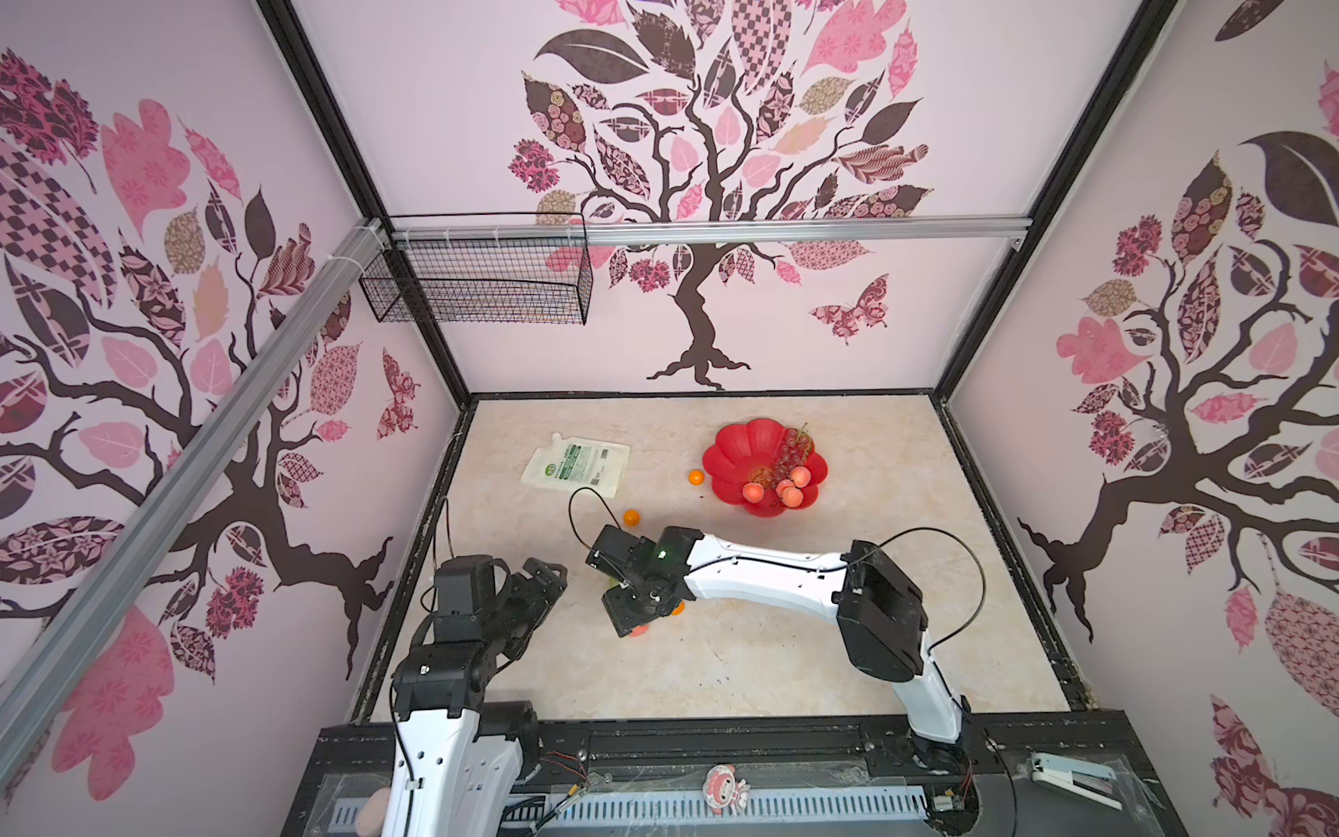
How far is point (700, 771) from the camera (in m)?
0.739
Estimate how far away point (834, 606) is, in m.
0.494
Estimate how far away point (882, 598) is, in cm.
54.8
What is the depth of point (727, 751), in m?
0.773
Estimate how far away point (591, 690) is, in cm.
82.2
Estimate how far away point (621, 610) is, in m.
0.733
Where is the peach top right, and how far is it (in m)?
(800, 476), 1.031 m
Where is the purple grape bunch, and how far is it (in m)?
(797, 445), 1.058 m
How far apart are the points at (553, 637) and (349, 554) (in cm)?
37.0
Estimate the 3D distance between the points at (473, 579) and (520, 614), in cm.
11.5
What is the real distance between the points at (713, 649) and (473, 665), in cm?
45.3
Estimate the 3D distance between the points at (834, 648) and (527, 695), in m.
0.515
